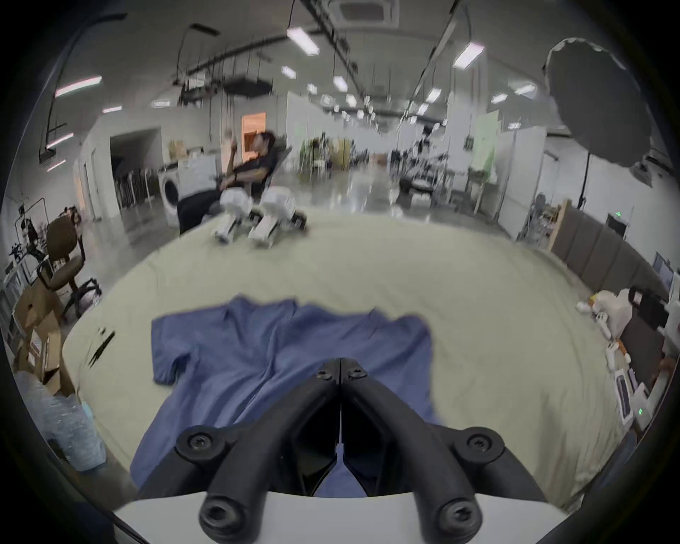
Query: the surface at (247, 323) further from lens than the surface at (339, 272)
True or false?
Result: false
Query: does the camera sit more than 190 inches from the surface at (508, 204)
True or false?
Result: false
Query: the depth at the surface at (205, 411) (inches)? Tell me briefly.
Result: Approximately 7.6 inches.
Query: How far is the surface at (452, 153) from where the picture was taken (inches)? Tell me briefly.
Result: Somewhere near 167.9 inches.
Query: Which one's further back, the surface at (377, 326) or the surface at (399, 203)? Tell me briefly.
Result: I think the surface at (399, 203).
